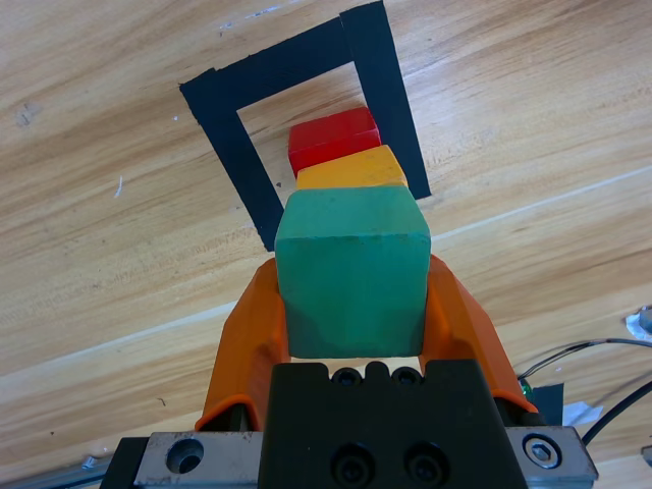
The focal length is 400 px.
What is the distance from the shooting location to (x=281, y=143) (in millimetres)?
210

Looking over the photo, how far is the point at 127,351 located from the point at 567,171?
309 millimetres

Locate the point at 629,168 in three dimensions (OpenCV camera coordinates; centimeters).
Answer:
(17.2, -4.5, 22.4)

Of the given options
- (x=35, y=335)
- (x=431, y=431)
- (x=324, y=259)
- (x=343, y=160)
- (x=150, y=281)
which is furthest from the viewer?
(x=35, y=335)

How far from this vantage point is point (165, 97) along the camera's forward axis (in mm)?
196

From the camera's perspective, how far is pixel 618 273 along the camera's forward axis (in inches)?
10.41

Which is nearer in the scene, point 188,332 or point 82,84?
point 82,84

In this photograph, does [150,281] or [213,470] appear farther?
[150,281]

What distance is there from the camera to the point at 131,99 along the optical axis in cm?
19.6

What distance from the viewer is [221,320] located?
274 millimetres

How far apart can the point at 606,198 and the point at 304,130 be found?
0.183 meters

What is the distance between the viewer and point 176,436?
0.078 m

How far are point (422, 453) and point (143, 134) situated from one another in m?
0.200

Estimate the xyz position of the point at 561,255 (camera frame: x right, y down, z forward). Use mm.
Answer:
(152, 5, 255)

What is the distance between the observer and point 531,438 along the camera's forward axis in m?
0.075

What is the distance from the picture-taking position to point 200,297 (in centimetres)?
26.3

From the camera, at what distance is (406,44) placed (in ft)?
0.613

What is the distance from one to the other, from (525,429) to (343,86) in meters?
0.168

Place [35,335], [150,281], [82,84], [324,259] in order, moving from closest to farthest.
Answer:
[324,259], [82,84], [150,281], [35,335]

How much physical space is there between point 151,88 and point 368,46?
0.348 ft

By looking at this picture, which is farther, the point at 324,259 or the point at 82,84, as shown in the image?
the point at 82,84

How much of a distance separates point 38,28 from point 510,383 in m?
0.232

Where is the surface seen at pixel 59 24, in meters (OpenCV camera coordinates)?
(-0.119, -0.100, 0.178)
